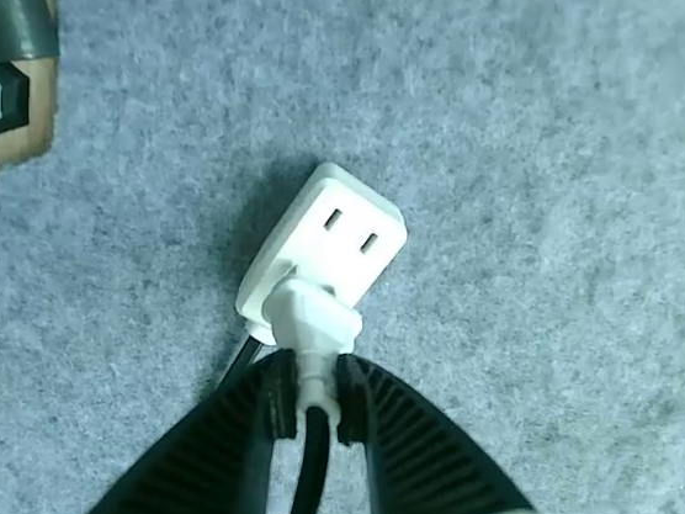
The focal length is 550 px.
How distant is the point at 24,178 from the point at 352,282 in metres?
0.10

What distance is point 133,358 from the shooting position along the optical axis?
0.593ft

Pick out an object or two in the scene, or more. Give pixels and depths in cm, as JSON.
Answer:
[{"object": "white two-prong plug", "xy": [309, 318], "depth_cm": 13.2}, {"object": "white outlet block", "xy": [334, 236], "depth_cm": 14.6}, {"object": "gray carpet", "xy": [543, 144], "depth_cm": 15.3}]

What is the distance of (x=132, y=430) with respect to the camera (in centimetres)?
19.2

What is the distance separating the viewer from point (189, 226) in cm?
16.3

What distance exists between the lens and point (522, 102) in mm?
148

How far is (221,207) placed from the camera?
16.1cm

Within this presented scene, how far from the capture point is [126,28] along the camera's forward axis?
0.14 metres

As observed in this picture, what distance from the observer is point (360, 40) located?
5.62 inches

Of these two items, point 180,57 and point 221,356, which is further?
point 221,356

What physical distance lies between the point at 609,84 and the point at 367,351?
0.10 m

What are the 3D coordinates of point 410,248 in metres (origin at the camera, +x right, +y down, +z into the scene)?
(0.020, -0.003, 0.165)

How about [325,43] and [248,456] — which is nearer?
[248,456]

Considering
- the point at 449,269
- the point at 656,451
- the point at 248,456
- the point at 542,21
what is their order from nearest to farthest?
the point at 248,456
the point at 542,21
the point at 449,269
the point at 656,451

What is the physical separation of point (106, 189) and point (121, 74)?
3.2 cm

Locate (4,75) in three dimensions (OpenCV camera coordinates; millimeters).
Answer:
(-84, -45, 142)

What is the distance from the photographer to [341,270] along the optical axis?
0.15m

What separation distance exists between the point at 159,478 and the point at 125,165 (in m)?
0.10
